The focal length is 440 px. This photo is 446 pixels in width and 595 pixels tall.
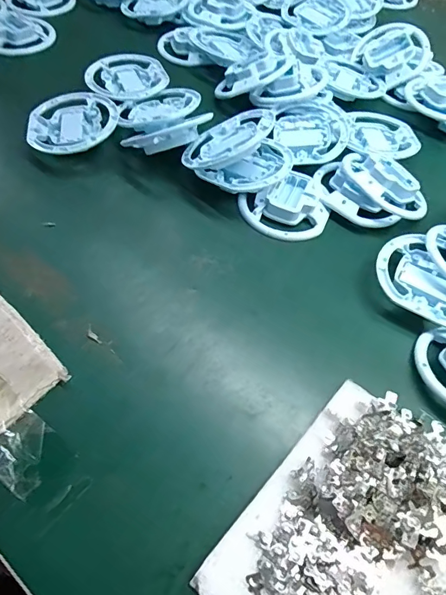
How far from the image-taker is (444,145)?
579 millimetres

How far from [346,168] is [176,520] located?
1.231ft

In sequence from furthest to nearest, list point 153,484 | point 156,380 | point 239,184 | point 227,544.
1. point 239,184
2. point 156,380
3. point 153,484
4. point 227,544

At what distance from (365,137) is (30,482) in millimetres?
513

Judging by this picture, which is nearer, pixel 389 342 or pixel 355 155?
pixel 389 342

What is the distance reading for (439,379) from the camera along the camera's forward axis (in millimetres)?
358

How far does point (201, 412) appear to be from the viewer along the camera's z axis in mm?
344

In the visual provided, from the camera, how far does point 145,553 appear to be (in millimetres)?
284

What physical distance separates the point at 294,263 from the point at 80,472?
263 millimetres

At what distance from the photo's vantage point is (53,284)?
15.97 inches

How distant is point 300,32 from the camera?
0.642 metres

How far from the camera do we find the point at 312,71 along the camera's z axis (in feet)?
1.840

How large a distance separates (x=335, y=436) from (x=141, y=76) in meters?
0.521

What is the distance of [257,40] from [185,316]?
1.545ft

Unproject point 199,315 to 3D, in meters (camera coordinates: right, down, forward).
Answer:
(-0.021, 0.016, 0.391)

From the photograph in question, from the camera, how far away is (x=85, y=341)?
369 millimetres

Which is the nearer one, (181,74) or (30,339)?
(30,339)

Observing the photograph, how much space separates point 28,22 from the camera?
0.647m

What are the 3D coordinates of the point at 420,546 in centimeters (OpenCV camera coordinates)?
(12.8, 16.1, 28.3)

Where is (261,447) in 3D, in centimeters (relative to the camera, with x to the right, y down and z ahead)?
(2.8, 11.1, 32.4)

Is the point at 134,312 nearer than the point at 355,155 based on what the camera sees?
Yes

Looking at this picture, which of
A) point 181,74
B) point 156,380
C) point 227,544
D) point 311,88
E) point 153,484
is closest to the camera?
point 227,544

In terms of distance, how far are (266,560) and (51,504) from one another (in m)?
0.146
